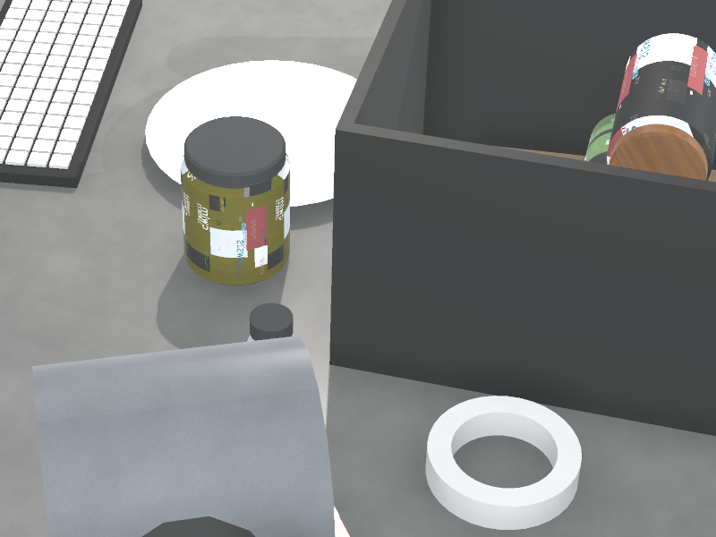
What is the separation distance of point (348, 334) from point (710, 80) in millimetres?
331

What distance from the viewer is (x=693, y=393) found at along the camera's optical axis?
1300mm

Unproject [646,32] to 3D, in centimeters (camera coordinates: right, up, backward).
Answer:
(23.5, 19.2, -145.5)

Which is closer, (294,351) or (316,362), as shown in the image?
(294,351)

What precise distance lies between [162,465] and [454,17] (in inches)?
34.49

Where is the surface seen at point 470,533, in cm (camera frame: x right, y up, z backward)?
(7.8, -18.4, -123.9)

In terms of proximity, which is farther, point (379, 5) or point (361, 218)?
point (379, 5)

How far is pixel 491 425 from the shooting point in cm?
130.7

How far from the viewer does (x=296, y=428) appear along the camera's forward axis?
0.688m

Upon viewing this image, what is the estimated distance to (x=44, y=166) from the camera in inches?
60.22

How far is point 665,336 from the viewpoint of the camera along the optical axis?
1.273m

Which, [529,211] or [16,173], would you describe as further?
[16,173]

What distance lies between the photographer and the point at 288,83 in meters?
1.644

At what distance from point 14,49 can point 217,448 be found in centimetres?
105.6

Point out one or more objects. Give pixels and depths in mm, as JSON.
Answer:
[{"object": "keyboard", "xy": [57, 83], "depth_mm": 1629}, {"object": "jar", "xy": [667, 108], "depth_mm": 1280}]

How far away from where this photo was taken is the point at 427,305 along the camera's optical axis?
130.8 cm

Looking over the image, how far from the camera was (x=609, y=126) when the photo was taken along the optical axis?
1.438 metres

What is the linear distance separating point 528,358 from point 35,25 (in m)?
0.649
